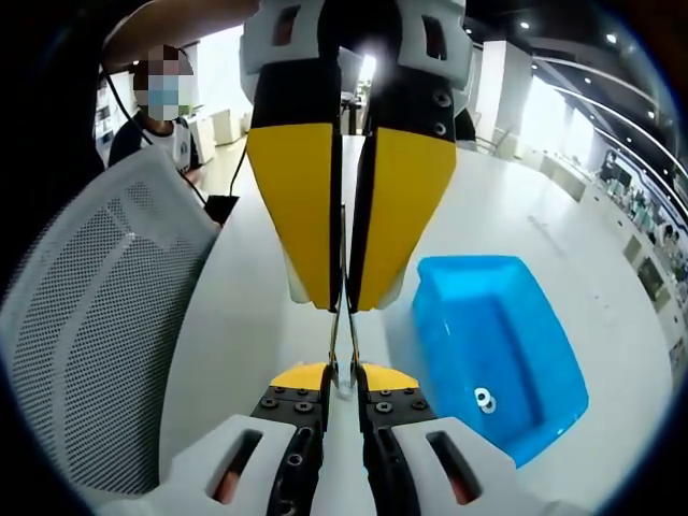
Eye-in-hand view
- Where along the depth axis is the blue container at (506,324), counting from the camera? Answer in cm. Reply in plain English.
- From the lens, the blue container at (506,324) is about 18.0 centimetres away.
- is the spot at (473,155) behind the spot at (426,432) depth-wise
Answer yes or no.
- yes
- The spot at (261,155) from the blue container at (506,324), distance? Answer in cm. Reply in plain English.
- A straight line from the spot at (261,155) to the blue container at (506,324) would be 23.9 centimetres long.
- Can you estimate how far the spot at (456,229) is from the spot at (471,295)? Answer in cm. Reply in plain English.
- The Euclidean distance from the spot at (471,295) to the spot at (456,229) measures 13.0 centimetres.
